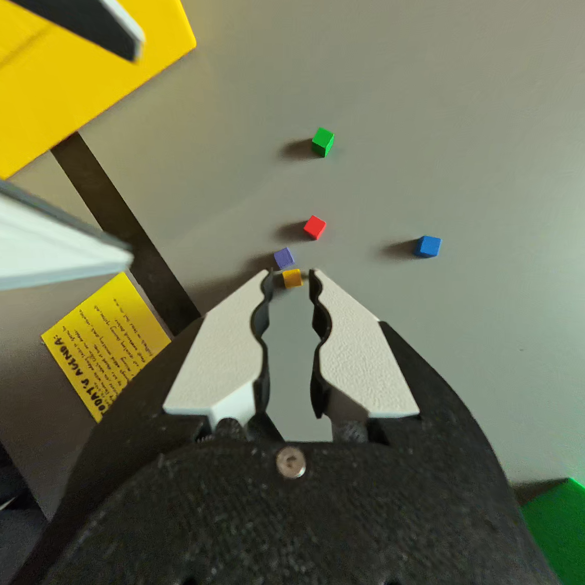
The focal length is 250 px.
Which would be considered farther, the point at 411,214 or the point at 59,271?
the point at 411,214

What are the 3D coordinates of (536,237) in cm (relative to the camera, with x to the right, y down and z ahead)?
(14.3, -3.2, 14.4)

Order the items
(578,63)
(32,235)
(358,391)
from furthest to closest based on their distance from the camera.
(578,63), (358,391), (32,235)

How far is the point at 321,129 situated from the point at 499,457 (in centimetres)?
22.4

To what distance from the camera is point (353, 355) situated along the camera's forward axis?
0.079 meters

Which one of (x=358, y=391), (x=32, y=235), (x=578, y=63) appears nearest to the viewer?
(x=32, y=235)

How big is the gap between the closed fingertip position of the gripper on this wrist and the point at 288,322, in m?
0.035

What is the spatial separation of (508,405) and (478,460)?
0.431 ft

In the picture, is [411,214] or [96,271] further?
[411,214]

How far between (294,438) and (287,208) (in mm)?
149

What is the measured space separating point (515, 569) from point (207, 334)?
0.085 meters

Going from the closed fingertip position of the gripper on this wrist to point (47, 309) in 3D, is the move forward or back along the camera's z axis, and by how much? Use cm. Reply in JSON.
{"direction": "forward", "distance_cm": 2.3}

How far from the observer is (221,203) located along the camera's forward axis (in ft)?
0.536

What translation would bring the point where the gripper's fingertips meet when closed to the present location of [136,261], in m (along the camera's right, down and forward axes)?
(-0.107, -0.007, 0.017)

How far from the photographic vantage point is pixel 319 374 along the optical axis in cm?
7.3

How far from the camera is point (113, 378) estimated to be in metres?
0.171

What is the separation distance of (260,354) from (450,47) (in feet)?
0.689

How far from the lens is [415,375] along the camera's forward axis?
0.238ft

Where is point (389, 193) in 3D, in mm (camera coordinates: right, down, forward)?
(61, -62, 153)

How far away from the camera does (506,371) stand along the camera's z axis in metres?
0.146

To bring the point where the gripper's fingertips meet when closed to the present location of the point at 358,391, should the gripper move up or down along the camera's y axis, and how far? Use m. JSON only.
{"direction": "down", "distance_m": 0.042}

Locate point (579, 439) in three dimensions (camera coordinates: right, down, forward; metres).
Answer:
(0.167, 0.085, 0.142)

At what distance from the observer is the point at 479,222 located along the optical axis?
0.147m

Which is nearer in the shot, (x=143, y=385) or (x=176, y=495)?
(x=176, y=495)

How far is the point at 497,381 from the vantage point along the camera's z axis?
0.147 meters

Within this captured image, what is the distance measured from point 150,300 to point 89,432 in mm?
104

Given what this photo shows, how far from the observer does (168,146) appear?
16.6 centimetres
